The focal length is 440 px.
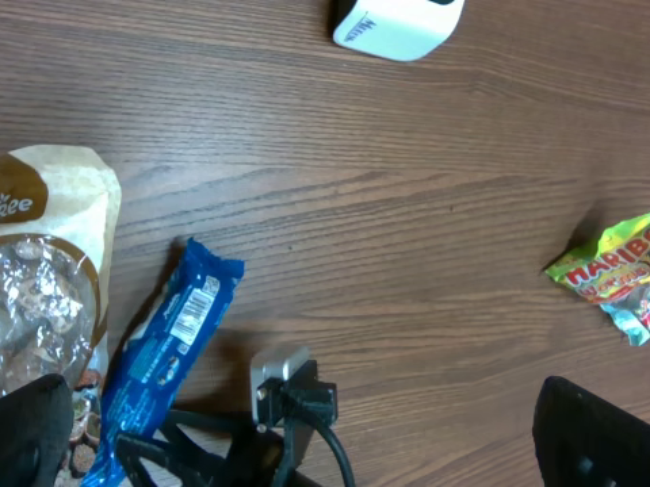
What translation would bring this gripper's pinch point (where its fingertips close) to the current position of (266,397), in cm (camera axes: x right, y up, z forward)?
(-2.6, -5.1, 14.7)

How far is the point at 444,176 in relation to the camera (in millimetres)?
429

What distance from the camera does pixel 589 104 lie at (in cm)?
51.7

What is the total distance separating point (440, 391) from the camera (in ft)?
1.449

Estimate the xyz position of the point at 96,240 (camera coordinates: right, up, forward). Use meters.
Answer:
(-0.137, 0.002, 0.254)

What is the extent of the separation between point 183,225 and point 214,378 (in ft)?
0.399

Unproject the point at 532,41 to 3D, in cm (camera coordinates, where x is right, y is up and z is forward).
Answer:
(21.7, 21.2, 47.2)

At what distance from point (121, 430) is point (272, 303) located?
0.464ft

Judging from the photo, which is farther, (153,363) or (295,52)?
(295,52)

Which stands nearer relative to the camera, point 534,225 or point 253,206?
point 253,206

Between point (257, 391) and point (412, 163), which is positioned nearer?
point (257, 391)

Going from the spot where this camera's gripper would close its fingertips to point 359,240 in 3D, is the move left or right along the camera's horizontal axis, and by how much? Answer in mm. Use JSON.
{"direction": "right", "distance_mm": 37}

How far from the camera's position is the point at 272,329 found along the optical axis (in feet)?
1.176

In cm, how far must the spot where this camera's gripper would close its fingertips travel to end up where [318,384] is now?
17.1

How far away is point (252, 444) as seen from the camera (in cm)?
26.6

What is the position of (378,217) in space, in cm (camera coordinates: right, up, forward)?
(4.7, 2.4, 39.8)

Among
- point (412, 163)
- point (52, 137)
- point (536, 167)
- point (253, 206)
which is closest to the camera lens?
point (52, 137)

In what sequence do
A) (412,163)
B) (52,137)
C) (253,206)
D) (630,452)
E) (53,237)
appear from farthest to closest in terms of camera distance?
(412,163) → (253,206) → (52,137) → (53,237) → (630,452)

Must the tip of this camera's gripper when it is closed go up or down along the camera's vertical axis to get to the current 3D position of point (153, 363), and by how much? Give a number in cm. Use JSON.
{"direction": "down", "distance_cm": 4.5}

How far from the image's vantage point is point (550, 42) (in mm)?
484

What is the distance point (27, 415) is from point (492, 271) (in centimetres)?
44.8

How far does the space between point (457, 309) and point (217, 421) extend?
0.847 ft

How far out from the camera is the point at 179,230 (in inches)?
12.60

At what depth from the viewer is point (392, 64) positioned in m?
0.396

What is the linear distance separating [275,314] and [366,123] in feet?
0.596

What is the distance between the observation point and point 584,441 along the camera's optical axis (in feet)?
0.257

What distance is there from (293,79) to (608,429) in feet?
1.092
